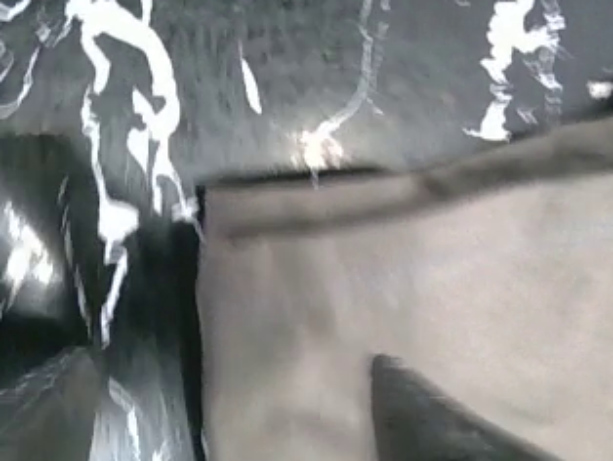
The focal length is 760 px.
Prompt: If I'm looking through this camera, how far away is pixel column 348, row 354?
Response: 0.177 metres

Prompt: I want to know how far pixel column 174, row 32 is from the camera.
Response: 0.149 metres

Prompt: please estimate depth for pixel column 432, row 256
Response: 0.182 metres

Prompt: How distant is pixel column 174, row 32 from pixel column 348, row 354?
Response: 0.081 metres

